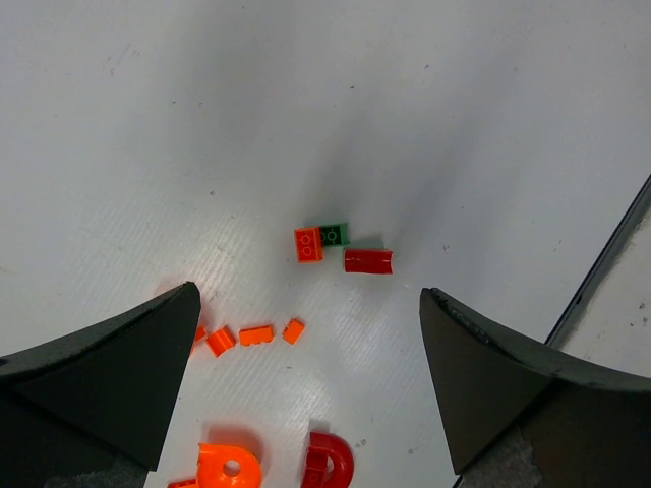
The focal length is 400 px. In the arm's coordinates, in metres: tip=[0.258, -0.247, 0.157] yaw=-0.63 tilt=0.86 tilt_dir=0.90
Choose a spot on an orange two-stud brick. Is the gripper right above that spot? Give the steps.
Orange two-stud brick: at (308, 245)
Spot straight below the gripper: (308, 265)
Error right in the picture ≈ 0.000 m
Error up in the picture ≈ 0.015 m
Picture right, in the arm's axes = (cos(yaw), sin(yaw)) = (cos(-0.63), sin(-0.63)) = (0.808, -0.589)
Picture up, in the arm's axes = (-sin(yaw), cos(yaw)) = (0.589, 0.808)
Move = error right * picture right + error up * picture up = 0.000 * (0.808, -0.589) + 0.015 * (0.589, 0.808) = (0.009, 0.012) m
New position = tip + move = (0.258, -0.247) + (0.009, 0.012) = (0.267, -0.235) m
Distance to move = sqrt(0.009^2 + 0.012^2) = 0.015 m
Lined up (within 0.02 m)? 0.015 < 0.02, so yes
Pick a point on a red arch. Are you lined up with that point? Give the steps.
Red arch: at (330, 463)
Spot straight below the gripper: (308, 265)
Error right in the picture ≈ 0.018 m
Error up in the picture ≈ -0.152 m
Picture right, in the arm's axes = (cos(yaw), sin(yaw)) = (cos(-0.63), sin(-0.63)) = (0.808, -0.589)
Picture up, in the arm's axes = (-sin(yaw), cos(yaw)) = (0.589, 0.808)
Move = error right * picture right + error up * picture up = 0.018 * (0.808, -0.589) + (-0.152) * (0.589, 0.808) = (-0.075, -0.133) m
New position = tip + move = (0.258, -0.247) + (-0.075, -0.133) = (0.183, -0.380) m
Distance to move = sqrt((-0.075)^2 + (-0.133)^2) = 0.153 m
Lined up (within 0.02 m)? 0.153 >= 0.02, so no
